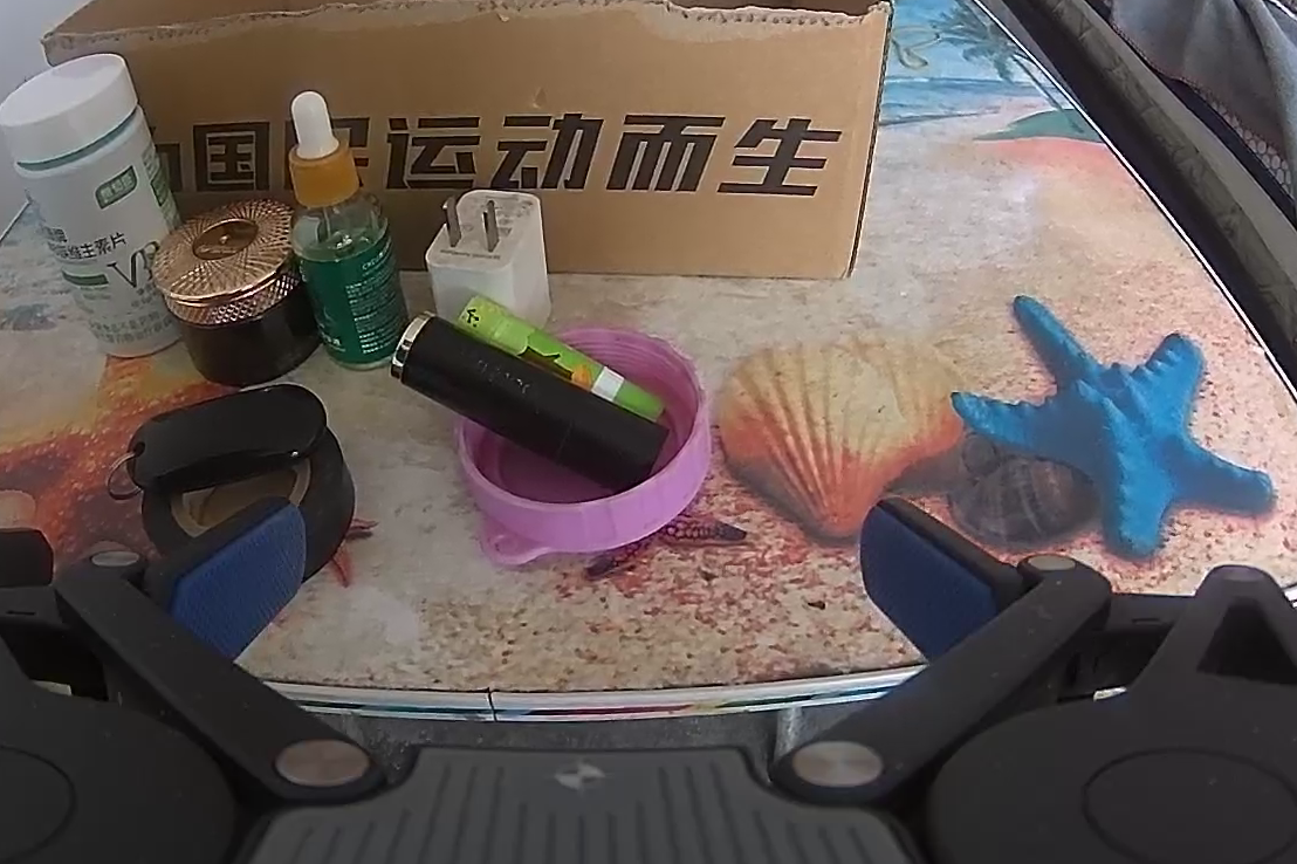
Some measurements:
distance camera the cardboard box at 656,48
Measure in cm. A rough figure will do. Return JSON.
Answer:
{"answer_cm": 26}
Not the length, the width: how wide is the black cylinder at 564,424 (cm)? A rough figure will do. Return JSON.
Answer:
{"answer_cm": 2}
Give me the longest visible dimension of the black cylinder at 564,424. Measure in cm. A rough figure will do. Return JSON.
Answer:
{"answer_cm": 8}
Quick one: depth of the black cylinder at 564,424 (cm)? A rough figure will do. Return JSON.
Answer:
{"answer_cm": 23}
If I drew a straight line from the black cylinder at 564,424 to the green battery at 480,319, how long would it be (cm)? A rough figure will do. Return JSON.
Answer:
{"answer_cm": 4}
